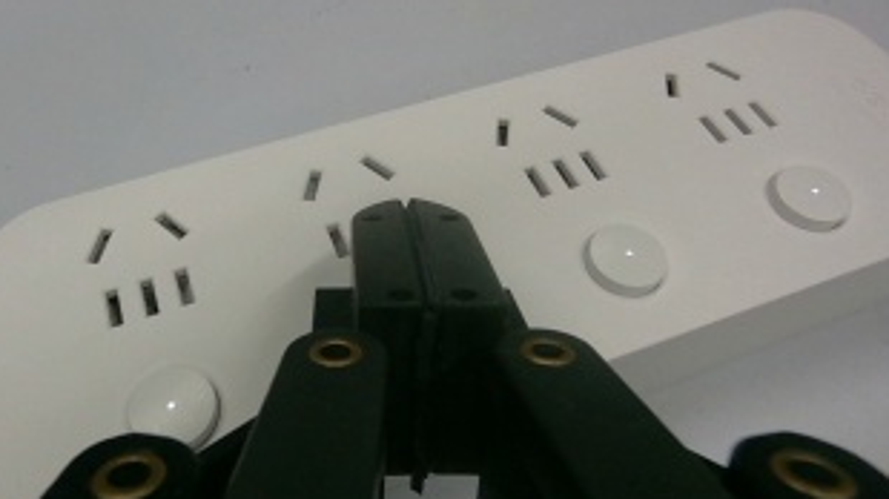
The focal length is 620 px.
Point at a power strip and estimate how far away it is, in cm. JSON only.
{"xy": [704, 182], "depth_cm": 12.5}
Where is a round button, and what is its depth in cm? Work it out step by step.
Pixel: (626, 253)
Edge pixels: (586, 247), (665, 273)
Size in the image = sqrt((665 - 586)^2 + (273 - 247)^2) = 83 px
Physical size ≈ 1.5 cm
Distance = focal length * physical size / size in the image = 620 * 1.5 / 83 = 11.2 cm
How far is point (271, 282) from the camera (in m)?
0.113
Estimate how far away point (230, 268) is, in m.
0.114
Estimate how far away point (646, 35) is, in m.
0.199
